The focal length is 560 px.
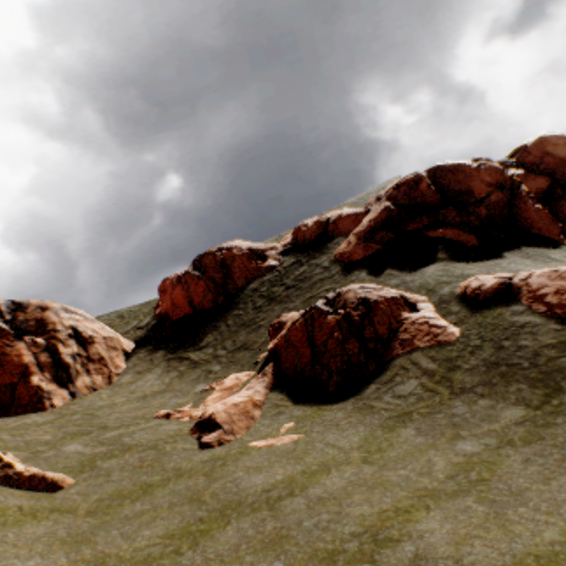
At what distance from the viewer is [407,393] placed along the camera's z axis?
17150 millimetres

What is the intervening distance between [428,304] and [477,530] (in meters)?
12.0

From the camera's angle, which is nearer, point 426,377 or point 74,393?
point 426,377

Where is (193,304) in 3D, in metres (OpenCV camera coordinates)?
(-5.17, 1.41, 32.85)

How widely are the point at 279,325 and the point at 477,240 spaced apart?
33.1ft

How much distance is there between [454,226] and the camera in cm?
2741

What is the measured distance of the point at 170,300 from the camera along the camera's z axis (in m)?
34.2

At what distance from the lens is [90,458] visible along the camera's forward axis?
17059mm

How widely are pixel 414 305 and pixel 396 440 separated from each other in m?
7.58

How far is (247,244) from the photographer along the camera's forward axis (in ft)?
112

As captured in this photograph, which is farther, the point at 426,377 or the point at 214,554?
the point at 426,377

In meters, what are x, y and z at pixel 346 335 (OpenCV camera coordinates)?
(2.31, 2.01, 20.24)

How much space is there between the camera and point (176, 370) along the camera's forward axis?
26274 mm

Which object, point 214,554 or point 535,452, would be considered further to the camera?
point 535,452

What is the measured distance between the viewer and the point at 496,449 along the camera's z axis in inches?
519

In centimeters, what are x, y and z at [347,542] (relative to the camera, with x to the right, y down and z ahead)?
(126, 506, 1033)

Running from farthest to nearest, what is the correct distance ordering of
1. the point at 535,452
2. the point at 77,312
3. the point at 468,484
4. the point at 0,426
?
1. the point at 77,312
2. the point at 0,426
3. the point at 535,452
4. the point at 468,484

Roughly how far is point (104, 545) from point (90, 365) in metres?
16.8

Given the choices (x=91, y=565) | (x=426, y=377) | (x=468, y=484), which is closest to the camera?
(x=91, y=565)

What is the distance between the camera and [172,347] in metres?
29.3

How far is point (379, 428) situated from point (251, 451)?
378 cm

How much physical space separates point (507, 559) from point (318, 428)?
825 cm

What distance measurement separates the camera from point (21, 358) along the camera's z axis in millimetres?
24977
